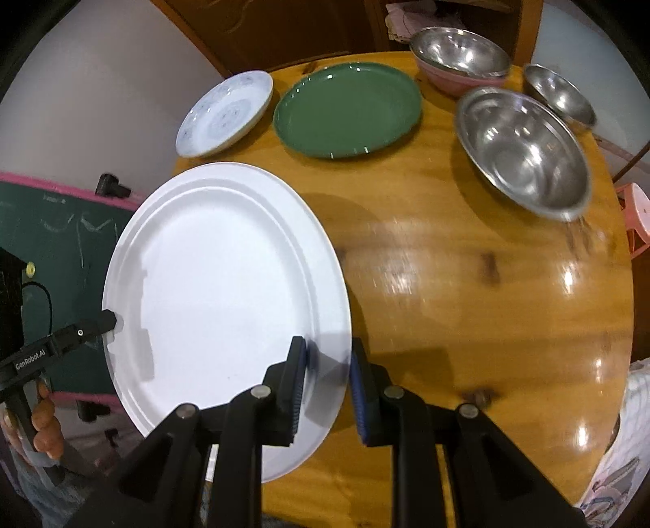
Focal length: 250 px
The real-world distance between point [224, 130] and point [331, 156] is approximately 7.7 inches.
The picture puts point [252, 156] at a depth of 10.9 inches.
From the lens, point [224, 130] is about 11.6 inches away.
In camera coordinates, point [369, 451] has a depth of 7.3 inches.
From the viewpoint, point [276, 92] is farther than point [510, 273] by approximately 4.6 inches.
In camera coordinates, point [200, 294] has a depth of 6.0 inches.
